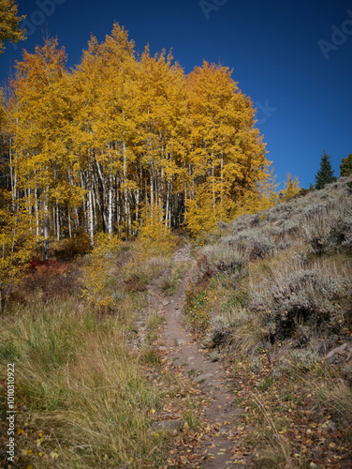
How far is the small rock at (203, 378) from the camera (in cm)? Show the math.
Opposite edges: (193, 382), (212, 373)
Actual span ~ 37.4 cm
Span in pixels = sqrt((212 - 193)**2 + (382 - 373)**2) = 21 px
Focal length ~ 230 px
Depth = focal length * actual span / span in pixels = 230 * 37.4 / 21 = 409.6 cm
